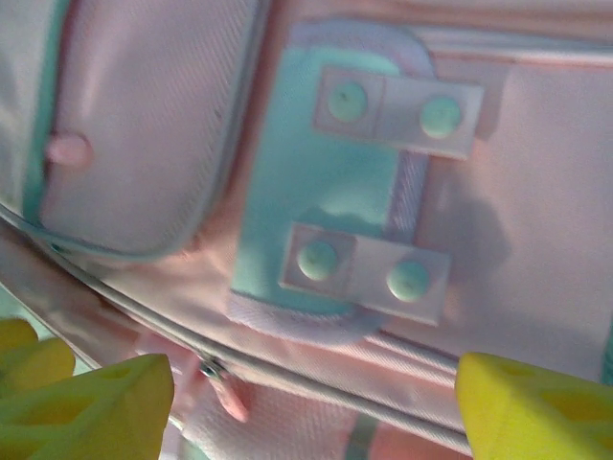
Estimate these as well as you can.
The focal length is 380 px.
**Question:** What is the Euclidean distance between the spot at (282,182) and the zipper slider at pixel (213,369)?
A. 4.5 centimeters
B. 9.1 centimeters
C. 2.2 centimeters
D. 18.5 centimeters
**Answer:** B

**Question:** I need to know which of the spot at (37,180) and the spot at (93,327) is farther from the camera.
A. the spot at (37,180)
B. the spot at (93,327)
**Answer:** B

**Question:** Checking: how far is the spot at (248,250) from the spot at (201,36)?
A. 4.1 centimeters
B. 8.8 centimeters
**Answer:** B

